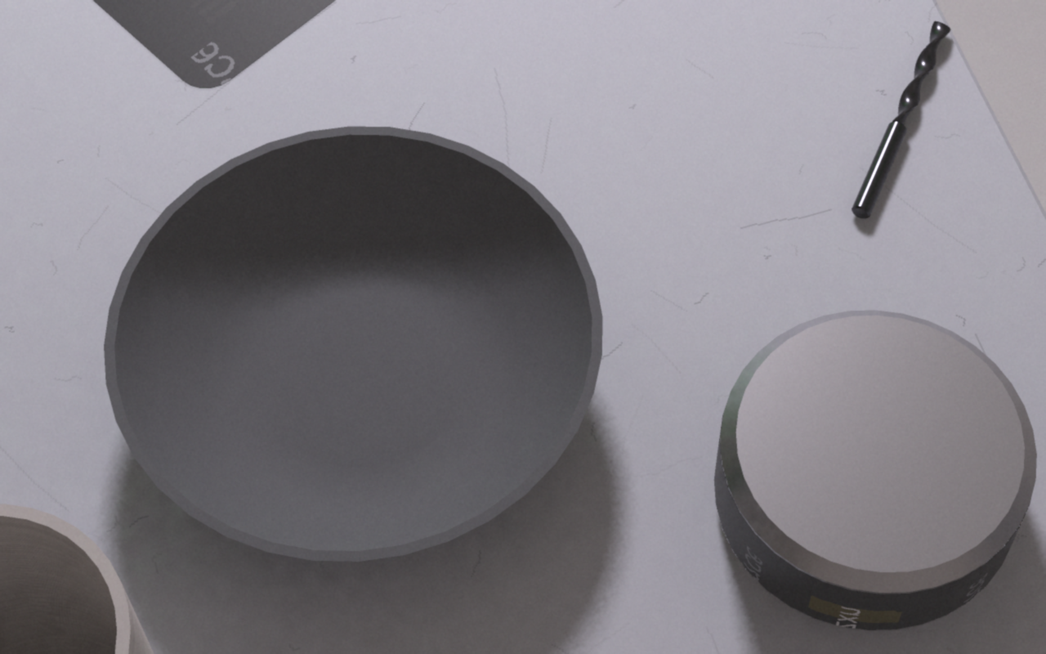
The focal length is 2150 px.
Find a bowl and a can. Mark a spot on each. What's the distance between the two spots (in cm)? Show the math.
Bowl: at (353, 343), depth ≈ 63.0 cm
Can: at (873, 469), depth ≈ 57.3 cm
Gap in the image plane ≈ 14.7 cm
Depth gap = 63.0 - 57.3 = 5.7 cm
Straight-line distance = sqrt(gap in the image plane^2 + depth gap^2) = sqrt(14.7^2 + 5.7^2) = 15.8 cm
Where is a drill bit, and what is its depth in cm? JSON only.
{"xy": [897, 127], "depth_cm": 66.2}
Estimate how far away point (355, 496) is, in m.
0.606
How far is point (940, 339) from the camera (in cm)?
59.2
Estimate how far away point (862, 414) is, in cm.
58.1
